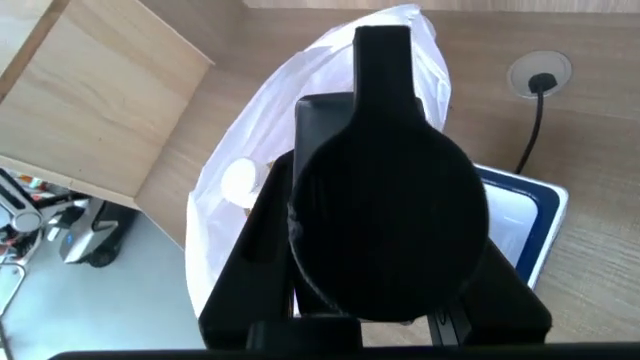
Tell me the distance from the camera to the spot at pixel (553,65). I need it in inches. 14 inches
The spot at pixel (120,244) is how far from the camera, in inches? 75 inches
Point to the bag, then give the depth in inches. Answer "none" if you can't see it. (250,140), 14 inches
